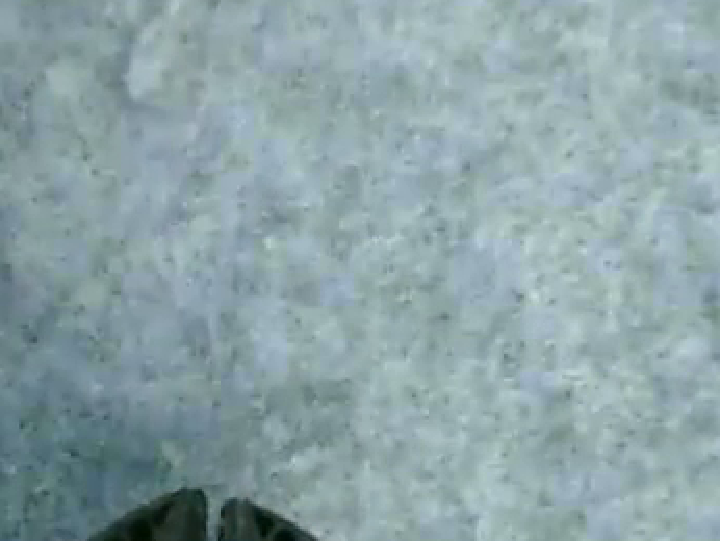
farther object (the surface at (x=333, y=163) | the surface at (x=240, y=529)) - The surface at (x=333, y=163)
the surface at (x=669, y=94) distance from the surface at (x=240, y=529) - 9.1 centimetres
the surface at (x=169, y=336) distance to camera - 13.8 centimetres
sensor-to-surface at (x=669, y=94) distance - 14.8 centimetres
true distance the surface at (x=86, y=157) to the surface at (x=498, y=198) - 6.3 centimetres
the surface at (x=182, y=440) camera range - 13.5 centimetres
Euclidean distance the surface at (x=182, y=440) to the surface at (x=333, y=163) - 4.8 centimetres
